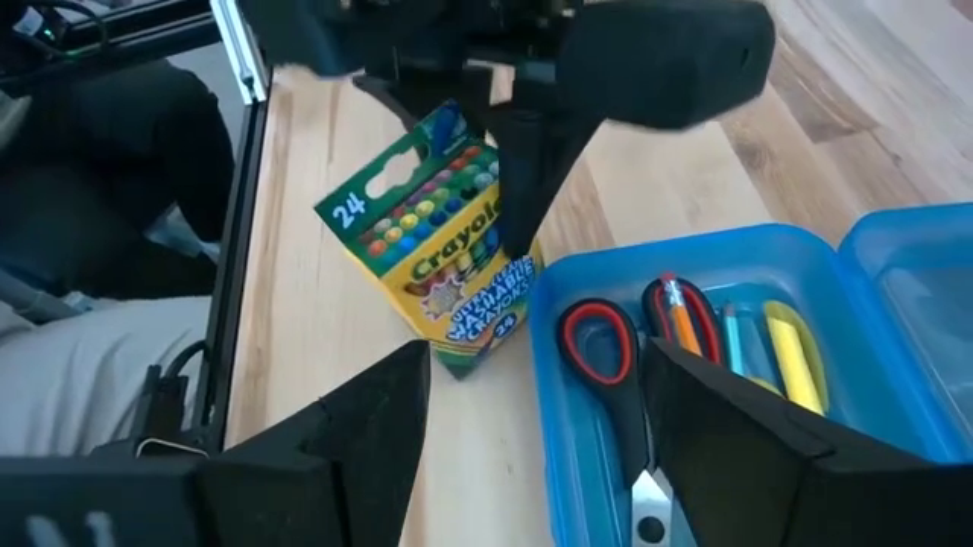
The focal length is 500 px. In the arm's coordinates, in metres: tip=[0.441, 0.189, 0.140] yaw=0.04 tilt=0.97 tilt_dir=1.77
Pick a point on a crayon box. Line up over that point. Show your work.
Crayon box: at (441, 242)
Where the gripper would land: (584, 487)
Gap right in the picture ~ -0.038 m
Gap up in the picture ~ 0.068 m
Picture right, in the arm's axes = (cos(yaw), sin(yaw)) = (cos(0.04), sin(0.04)) = (0.999, 0.040)
Picture up, in the arm's axes = (-sin(yaw), cos(yaw)) = (-0.040, 0.999)
Move = gap right * picture right + gap up * picture up = -0.038 * (0.999, 0.040) + 0.068 * (-0.040, 0.999) = (-0.041, 0.066) m
Goal = tip + move = (0.441, 0.189) + (-0.041, 0.066) = (0.400, 0.255) m
Length of the move = sqrt((-0.041)**2 + 0.066**2) = 0.078 m
Lined up before moving (within 0.02 m)? 0.078 >= 0.02, so no
